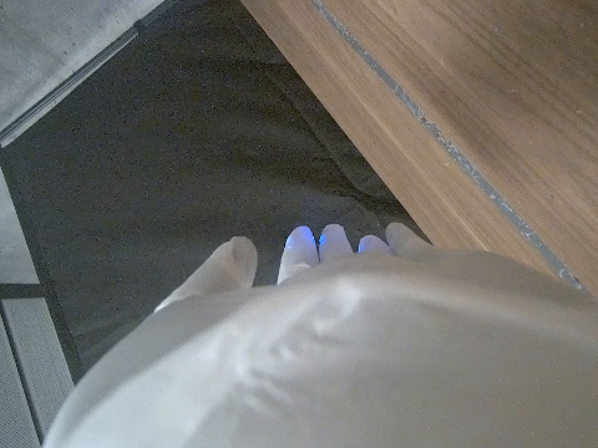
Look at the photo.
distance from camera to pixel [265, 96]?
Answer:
68.3 cm
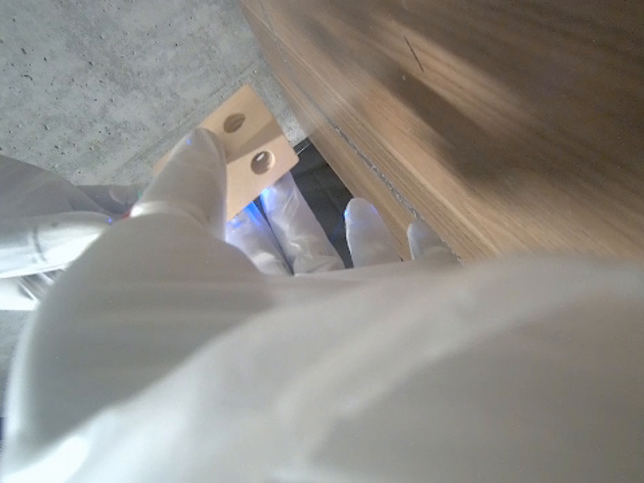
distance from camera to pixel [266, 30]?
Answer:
51.3 cm
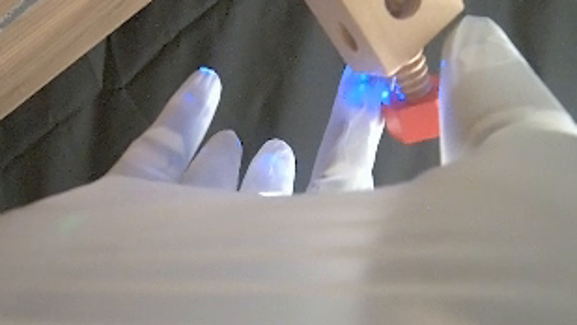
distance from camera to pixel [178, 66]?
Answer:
59.0 cm
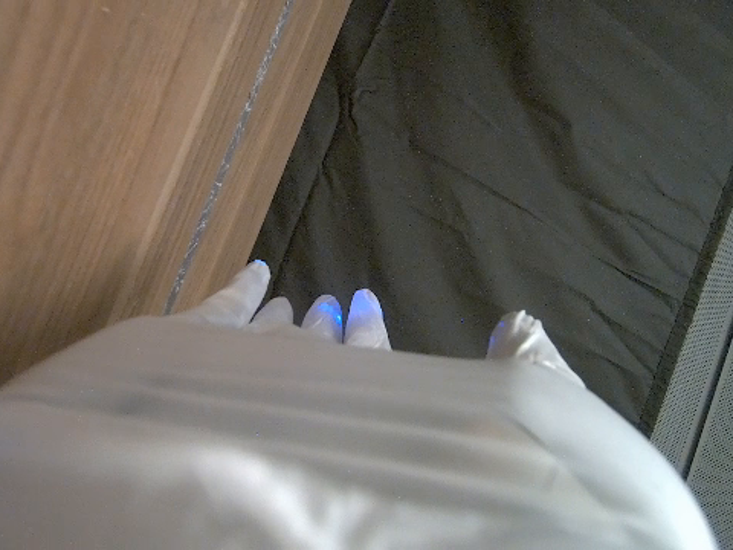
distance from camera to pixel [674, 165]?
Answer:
71.9 cm
